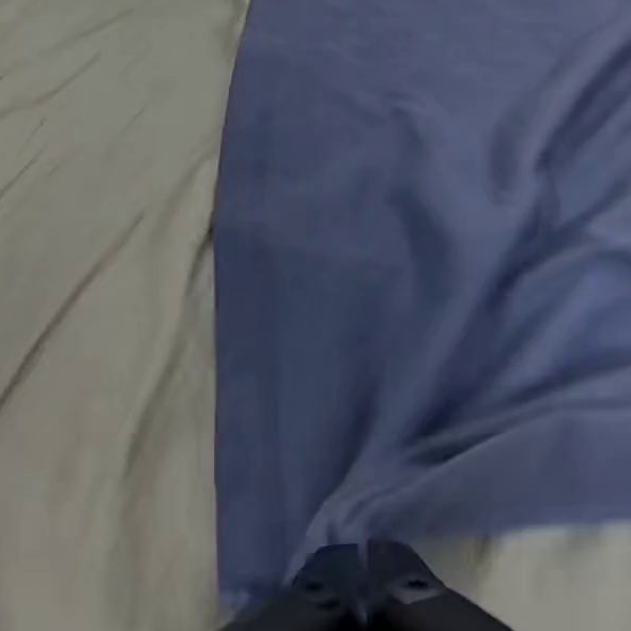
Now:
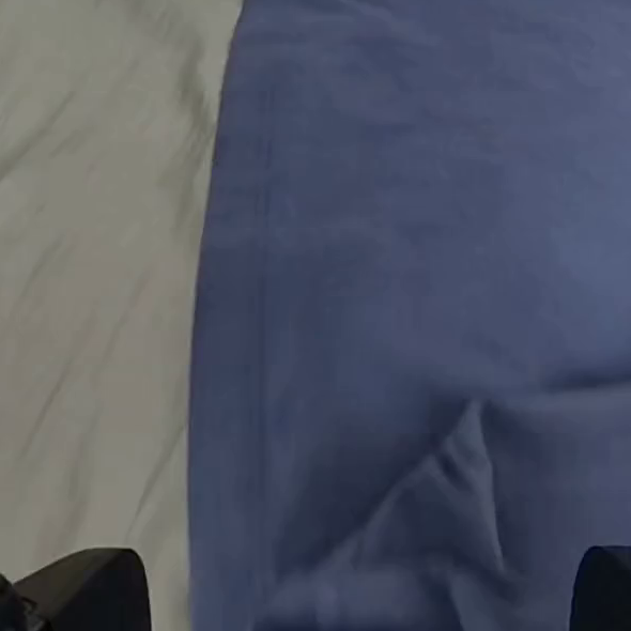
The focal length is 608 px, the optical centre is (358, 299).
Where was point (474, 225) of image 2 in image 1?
[399, 54]
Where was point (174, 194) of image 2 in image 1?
[222, 34]
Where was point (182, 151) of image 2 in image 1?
[227, 17]
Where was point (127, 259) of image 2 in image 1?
[193, 58]
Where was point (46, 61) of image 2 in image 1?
out of view
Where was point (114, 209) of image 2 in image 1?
[185, 39]
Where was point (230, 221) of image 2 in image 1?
[256, 45]
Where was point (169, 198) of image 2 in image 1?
[219, 35]
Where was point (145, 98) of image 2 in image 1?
out of view
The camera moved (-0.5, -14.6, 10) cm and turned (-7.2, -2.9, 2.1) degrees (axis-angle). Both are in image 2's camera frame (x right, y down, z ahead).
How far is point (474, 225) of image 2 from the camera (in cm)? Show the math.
Same point in image 1: (399, 54)
Lens distortion: too large to triangulate
Estimated depth ≈ 18.9 cm
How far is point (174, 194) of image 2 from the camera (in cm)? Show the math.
Same point in image 1: (222, 34)
Lens distortion: too large to triangulate
Estimated depth ≈ 19.3 cm
